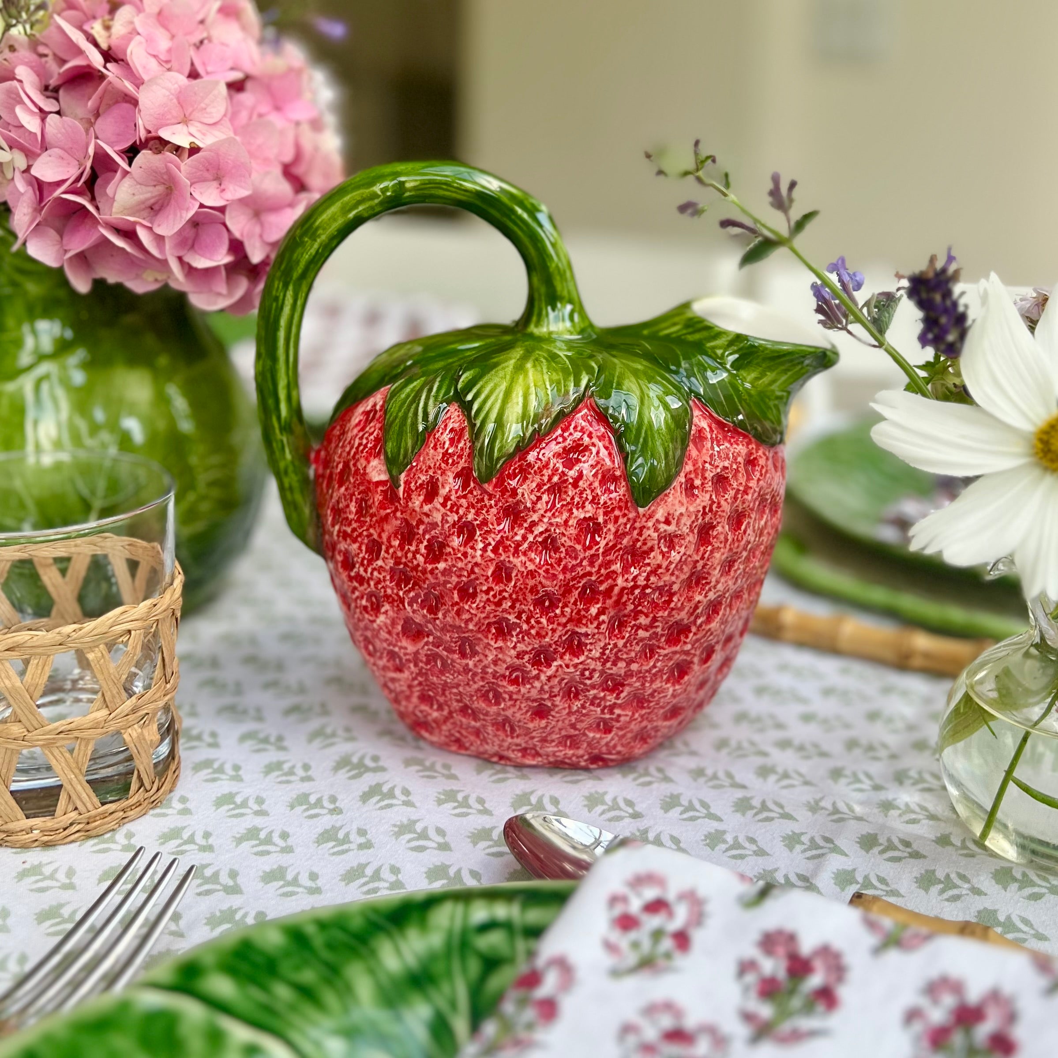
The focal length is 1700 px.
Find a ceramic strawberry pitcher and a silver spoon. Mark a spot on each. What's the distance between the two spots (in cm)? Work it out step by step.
Ceramic strawberry pitcher: pixel (536, 493), depth ≈ 54.4 cm
Silver spoon: pixel (588, 846), depth ≈ 52.7 cm
Offset in the image plane ≈ 11.1 cm
Depth offset = 54.4 - 52.7 = 1.7 cm
Total distance = √(offset in the image plane² + depth offset²) = √(11.1² + 1.7²) = 11.2 cm
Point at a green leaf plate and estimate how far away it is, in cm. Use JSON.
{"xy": [870, 563], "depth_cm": 80.3}
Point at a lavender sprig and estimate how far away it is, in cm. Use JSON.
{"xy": [774, 239], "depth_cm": 53.0}
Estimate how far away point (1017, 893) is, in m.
0.539
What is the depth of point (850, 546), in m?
0.815
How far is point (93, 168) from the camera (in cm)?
60.1
